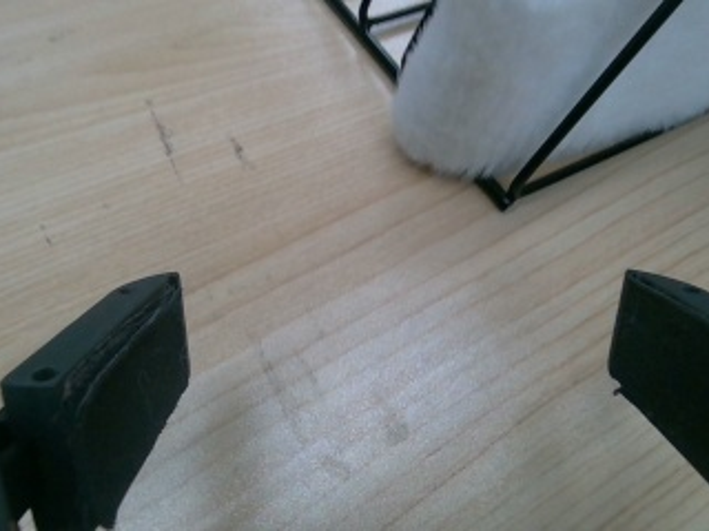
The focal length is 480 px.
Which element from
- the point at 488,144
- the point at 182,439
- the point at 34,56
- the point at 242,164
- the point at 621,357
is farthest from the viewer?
the point at 34,56

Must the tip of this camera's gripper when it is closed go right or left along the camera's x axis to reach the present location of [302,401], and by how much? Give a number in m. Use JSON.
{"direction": "left", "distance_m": 0.021}

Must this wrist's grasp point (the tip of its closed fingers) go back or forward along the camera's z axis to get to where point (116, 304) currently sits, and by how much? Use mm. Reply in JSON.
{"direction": "back", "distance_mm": 36}

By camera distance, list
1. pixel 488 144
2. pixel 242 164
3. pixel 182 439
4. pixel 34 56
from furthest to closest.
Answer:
1. pixel 34 56
2. pixel 242 164
3. pixel 488 144
4. pixel 182 439

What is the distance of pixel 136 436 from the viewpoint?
0.074m

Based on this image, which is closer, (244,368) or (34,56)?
(244,368)

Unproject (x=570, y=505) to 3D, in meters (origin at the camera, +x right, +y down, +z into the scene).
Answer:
(0.048, 0.054, 0.108)

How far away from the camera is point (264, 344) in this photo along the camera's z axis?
0.127m

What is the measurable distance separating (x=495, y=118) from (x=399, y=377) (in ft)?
0.237

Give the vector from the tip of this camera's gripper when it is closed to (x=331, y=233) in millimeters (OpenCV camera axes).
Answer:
(-15, -17, 31)

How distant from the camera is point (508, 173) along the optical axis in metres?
0.150

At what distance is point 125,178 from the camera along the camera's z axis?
15.4cm

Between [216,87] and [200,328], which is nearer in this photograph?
[200,328]

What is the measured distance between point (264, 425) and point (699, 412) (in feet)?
0.288

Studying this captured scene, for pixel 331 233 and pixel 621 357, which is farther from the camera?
pixel 331 233

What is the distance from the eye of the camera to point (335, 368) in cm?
12.4

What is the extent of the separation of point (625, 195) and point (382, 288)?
0.084 metres

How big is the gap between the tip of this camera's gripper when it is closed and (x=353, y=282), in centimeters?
2.4

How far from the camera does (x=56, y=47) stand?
0.608 feet

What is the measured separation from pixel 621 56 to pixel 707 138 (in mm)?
75

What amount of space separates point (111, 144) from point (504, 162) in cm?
12.9

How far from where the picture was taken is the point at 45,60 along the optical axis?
181 mm

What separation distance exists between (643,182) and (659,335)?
9.0 cm

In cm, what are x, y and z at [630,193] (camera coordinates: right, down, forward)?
(8.7, -2.3, 15.2)

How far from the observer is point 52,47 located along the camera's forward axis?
18.5 centimetres

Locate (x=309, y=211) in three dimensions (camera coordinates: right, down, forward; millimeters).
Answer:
(-14, -17, 148)

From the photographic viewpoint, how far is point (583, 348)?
0.126 metres
